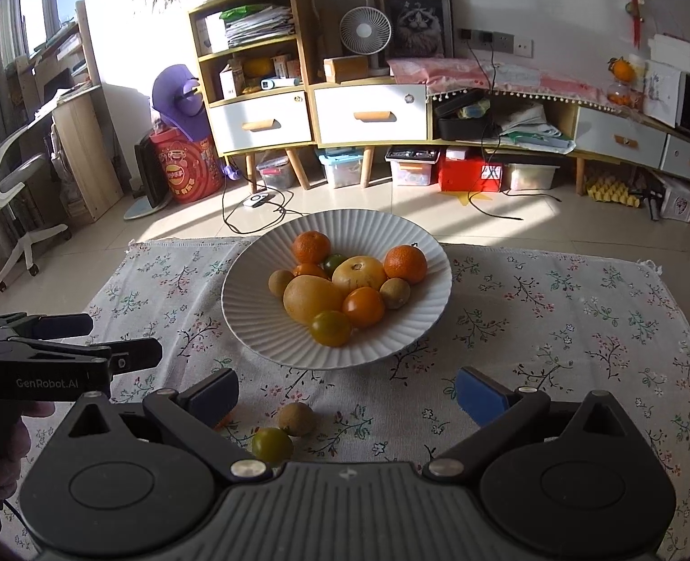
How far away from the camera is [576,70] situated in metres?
0.91

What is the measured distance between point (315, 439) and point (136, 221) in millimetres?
1467

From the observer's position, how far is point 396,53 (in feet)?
3.36

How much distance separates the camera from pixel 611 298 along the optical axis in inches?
11.18

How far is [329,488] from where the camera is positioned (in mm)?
50

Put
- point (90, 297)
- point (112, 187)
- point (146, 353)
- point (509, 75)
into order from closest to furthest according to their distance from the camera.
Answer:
point (146, 353) → point (509, 75) → point (90, 297) → point (112, 187)

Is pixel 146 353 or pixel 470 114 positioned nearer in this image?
pixel 146 353

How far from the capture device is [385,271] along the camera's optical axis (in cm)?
29.3

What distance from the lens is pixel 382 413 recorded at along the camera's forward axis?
0.741 feet

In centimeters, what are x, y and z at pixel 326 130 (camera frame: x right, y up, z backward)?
(-6.3, 50.3, -104.7)

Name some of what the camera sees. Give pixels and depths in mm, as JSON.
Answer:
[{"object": "white ribbed bowl", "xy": [259, 320], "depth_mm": 284}, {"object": "loose kiwi", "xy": [296, 418], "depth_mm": 214}, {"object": "green tomato", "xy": [272, 445], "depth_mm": 198}]

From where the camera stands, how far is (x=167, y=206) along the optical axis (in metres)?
1.34

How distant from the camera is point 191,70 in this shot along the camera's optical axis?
106.9 cm

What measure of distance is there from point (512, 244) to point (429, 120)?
0.47m

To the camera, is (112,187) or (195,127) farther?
(112,187)

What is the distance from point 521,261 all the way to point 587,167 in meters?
1.11

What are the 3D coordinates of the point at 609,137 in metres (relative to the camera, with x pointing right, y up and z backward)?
(0.941, 0.520, -0.838)

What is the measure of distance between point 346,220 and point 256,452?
0.842 ft
